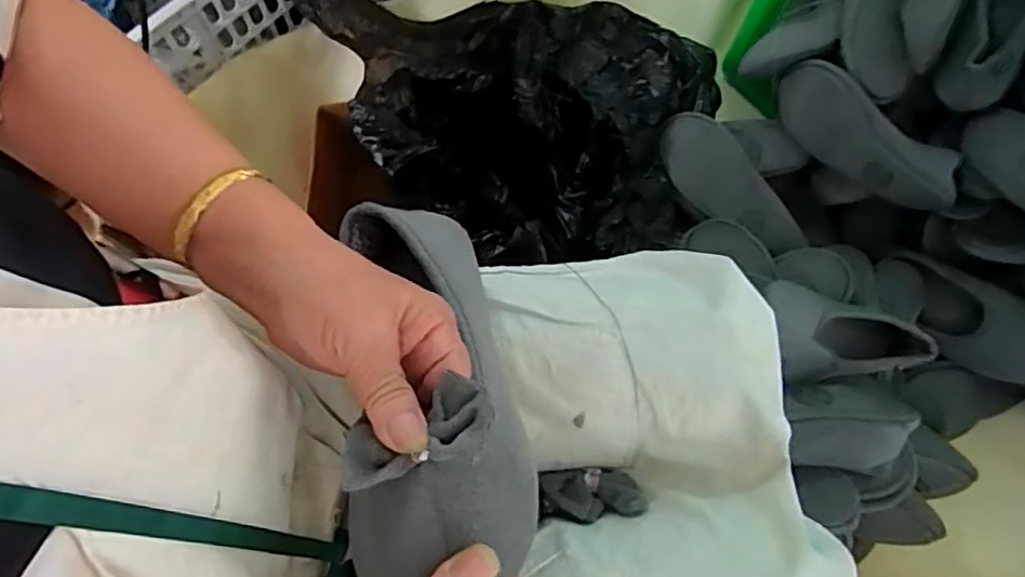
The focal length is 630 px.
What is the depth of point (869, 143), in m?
0.738
